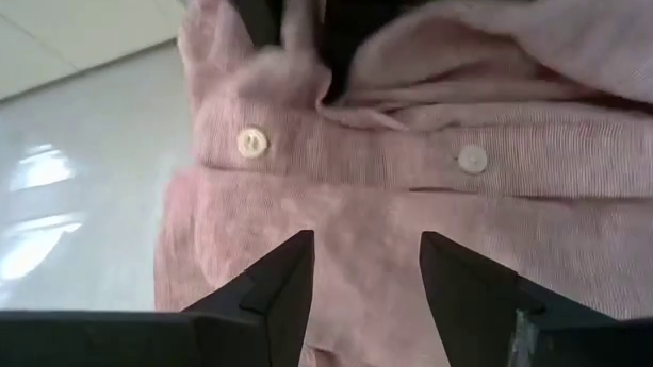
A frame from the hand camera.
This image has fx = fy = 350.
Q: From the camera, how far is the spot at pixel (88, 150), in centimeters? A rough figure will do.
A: 31
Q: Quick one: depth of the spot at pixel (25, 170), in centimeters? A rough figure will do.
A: 32
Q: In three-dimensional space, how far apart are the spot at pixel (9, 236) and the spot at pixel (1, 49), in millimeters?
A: 176
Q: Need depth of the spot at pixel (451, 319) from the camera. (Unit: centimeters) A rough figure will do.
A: 8
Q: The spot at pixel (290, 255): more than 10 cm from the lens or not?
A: no
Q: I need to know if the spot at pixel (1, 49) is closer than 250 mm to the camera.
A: no
